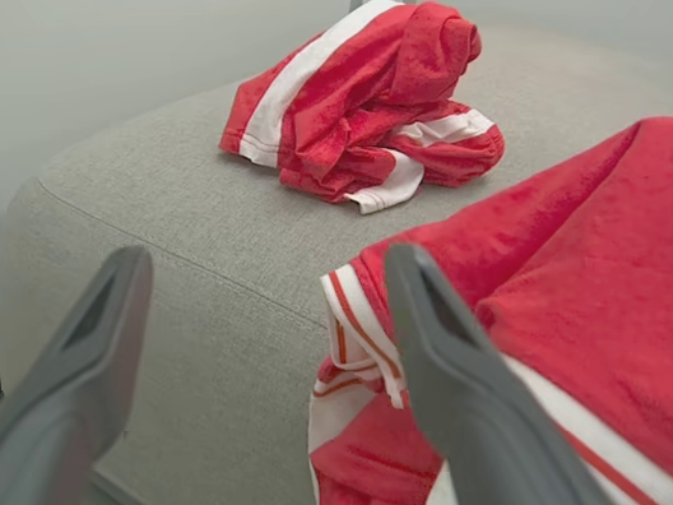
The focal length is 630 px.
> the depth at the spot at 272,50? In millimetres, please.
1278 millimetres.
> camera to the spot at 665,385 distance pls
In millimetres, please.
183 millimetres.
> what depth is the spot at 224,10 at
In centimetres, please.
107.6 centimetres.
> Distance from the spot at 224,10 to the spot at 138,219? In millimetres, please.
759 millimetres.
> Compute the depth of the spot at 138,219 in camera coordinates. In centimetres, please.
43.8 centimetres.
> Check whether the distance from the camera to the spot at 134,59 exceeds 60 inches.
No.
